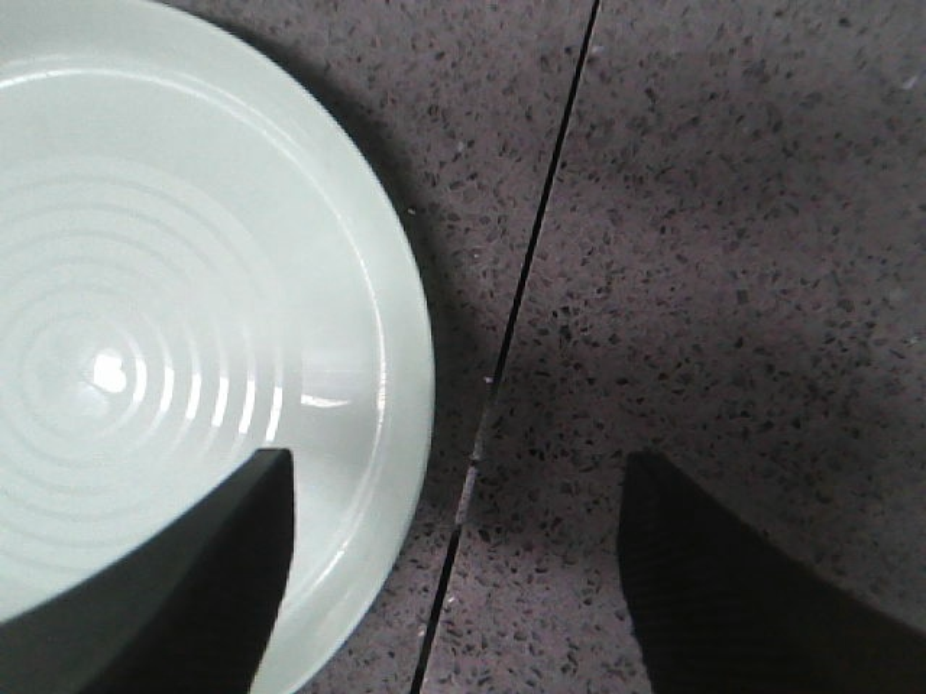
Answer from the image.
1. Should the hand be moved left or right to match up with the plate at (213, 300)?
left
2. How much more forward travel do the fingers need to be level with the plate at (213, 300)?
7.0 cm
